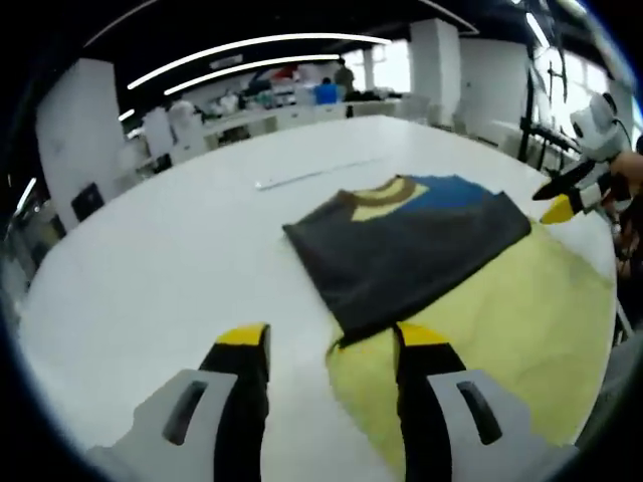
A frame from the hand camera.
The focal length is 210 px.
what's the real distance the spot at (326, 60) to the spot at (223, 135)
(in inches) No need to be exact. 151
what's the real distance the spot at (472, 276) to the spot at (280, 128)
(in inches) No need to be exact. 89
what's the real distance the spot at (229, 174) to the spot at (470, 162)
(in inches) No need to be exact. 24
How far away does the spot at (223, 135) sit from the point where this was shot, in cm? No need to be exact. 401
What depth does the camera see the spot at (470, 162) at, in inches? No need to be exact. 17
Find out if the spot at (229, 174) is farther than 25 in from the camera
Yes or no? no
